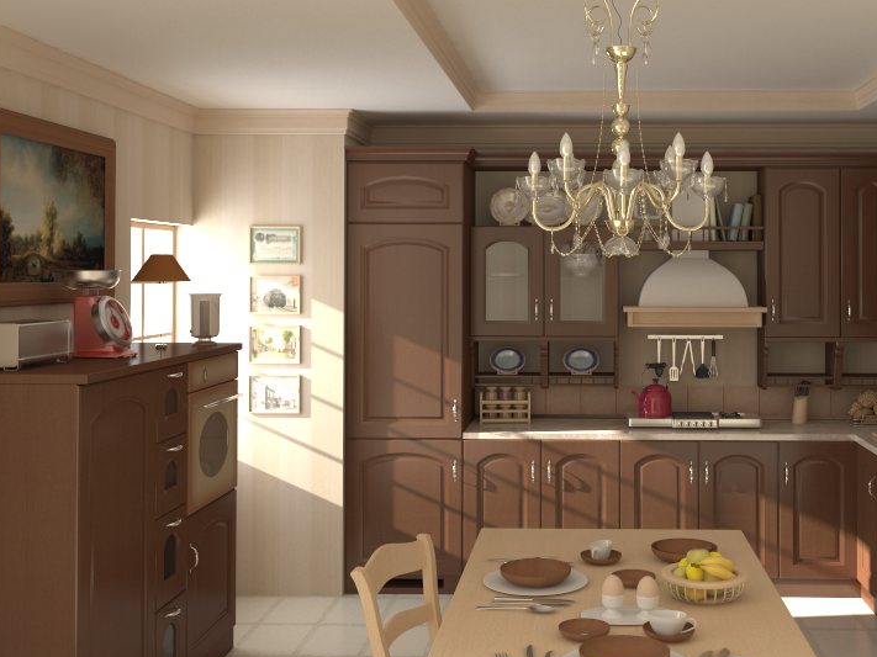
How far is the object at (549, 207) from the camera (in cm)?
610.6
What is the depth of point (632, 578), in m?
3.096
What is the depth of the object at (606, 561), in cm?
334.4
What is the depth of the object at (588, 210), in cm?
604.5
